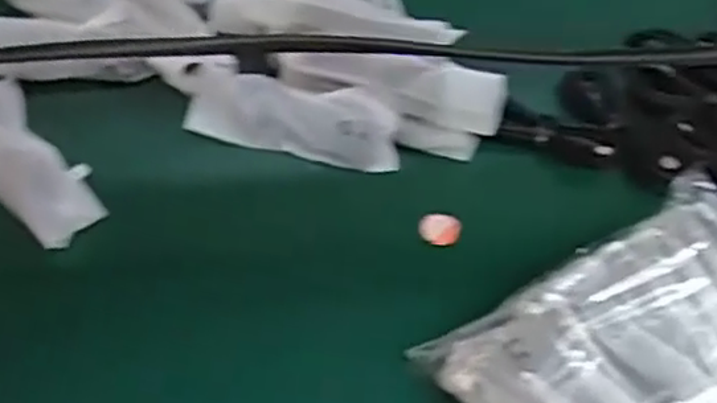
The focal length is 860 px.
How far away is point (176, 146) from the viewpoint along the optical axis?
0.63 metres

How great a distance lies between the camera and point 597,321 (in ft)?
1.62

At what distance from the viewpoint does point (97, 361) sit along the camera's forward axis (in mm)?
601

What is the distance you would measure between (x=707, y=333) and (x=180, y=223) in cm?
36.2

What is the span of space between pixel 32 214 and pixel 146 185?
0.286 ft

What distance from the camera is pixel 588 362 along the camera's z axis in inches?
18.87

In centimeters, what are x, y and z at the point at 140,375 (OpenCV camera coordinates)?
(-15.9, 12.8, 61.8)

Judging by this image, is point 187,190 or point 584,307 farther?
point 187,190

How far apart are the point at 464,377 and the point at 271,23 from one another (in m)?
0.29

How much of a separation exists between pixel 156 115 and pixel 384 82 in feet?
0.58

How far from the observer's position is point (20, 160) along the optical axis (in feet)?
1.94

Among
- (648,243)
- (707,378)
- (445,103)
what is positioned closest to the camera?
(707,378)

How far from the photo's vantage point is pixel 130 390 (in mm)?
614

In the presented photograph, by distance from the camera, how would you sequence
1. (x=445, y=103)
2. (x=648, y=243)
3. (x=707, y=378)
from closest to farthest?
1. (x=707, y=378)
2. (x=648, y=243)
3. (x=445, y=103)

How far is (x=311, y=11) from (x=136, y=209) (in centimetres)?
19.2

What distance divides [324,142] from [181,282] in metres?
0.15

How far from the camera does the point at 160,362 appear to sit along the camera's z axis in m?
0.62

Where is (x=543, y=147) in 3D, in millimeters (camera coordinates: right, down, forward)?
(133, -39, 623)

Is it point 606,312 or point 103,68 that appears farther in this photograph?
point 103,68

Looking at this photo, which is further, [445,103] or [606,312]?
[445,103]

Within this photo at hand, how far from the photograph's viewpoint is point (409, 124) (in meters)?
0.61

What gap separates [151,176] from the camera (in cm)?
62.2

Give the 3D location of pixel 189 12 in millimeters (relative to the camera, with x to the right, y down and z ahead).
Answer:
(-128, -144, 645)
